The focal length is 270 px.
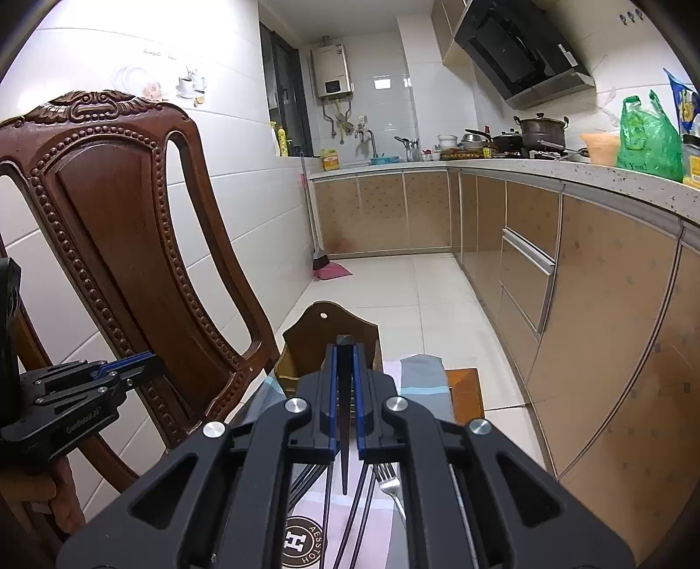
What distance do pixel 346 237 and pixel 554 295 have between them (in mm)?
1898

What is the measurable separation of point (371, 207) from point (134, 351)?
211.5cm

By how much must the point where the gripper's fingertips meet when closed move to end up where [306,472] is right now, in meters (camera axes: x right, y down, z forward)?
(-0.058, 0.232, 0.185)

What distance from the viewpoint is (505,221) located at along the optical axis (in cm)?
92.6

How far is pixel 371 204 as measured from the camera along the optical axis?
2165mm

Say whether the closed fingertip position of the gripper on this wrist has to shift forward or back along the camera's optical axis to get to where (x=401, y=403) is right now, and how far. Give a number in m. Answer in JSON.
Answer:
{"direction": "back", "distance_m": 0.047}

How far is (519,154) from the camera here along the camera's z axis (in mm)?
1164

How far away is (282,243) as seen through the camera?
161.4cm

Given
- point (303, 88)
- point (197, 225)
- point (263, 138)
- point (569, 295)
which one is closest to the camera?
point (569, 295)

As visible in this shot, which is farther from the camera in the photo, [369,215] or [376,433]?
[369,215]

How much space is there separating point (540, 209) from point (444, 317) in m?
0.853

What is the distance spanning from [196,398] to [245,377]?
11.2 centimetres

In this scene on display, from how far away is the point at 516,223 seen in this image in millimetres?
819

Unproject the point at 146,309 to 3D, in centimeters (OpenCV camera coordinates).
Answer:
(-25.7, 3.2, 27.6)

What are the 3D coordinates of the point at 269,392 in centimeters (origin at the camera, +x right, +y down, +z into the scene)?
(-14.5, 20.3, 46.4)

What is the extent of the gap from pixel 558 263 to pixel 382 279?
1402 millimetres

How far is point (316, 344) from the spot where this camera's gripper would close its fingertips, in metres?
0.266

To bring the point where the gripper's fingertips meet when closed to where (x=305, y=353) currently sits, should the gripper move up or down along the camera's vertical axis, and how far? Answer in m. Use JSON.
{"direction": "down", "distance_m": 0.067}

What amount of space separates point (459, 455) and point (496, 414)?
0.934 m

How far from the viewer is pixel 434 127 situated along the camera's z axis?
193.3cm

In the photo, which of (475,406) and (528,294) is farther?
(528,294)

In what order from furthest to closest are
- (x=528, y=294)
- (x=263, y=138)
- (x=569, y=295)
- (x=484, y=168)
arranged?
(x=263, y=138) > (x=484, y=168) > (x=528, y=294) > (x=569, y=295)

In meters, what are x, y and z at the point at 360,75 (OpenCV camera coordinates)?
(0.134, -2.053, 2.055)

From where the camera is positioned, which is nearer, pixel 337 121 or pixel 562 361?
pixel 562 361

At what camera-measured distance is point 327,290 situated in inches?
73.94

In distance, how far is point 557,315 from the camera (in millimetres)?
575

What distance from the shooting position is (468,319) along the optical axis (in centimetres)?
130.7
